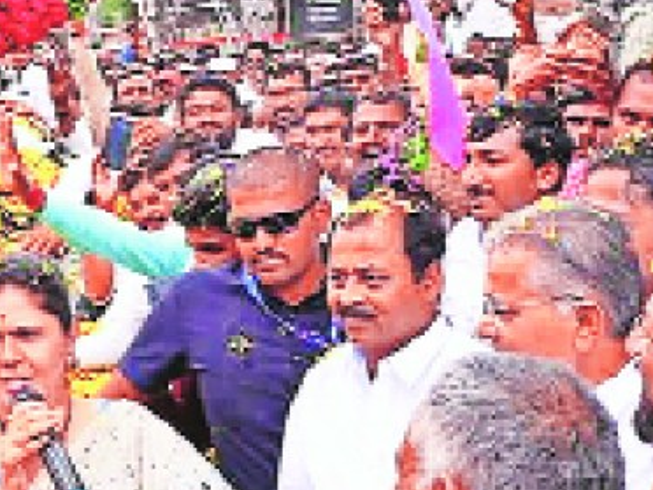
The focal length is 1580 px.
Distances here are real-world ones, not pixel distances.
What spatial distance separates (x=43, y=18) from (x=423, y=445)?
6754mm

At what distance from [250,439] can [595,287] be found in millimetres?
939

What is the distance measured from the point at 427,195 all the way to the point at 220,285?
0.57 m

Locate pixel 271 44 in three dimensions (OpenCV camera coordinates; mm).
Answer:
(-722, -2589, 20533)

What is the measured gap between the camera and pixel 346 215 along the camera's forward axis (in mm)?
3303

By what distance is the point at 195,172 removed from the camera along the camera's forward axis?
4650mm

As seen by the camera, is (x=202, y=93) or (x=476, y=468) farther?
(x=202, y=93)

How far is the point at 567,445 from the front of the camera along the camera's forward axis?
2.03 meters

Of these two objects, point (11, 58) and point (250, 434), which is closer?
point (250, 434)

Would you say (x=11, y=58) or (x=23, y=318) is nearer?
(x=23, y=318)

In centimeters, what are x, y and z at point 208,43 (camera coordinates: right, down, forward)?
(-173, -295, 2310)

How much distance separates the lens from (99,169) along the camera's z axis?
7.10 m

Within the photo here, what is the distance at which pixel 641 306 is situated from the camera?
3136 millimetres

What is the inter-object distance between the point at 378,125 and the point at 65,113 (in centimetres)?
359

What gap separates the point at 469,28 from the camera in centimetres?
1127

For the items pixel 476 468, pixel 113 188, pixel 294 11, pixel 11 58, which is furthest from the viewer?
pixel 294 11

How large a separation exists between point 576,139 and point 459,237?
3.10ft

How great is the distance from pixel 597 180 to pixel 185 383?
1101 mm

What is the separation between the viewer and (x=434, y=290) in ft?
10.7

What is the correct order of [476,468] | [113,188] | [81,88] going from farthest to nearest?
[81,88] → [113,188] → [476,468]

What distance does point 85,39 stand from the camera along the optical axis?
29.1ft

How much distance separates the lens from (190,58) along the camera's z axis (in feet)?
61.0

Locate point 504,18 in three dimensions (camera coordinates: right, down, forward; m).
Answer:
(1.25, -1.59, 11.29)
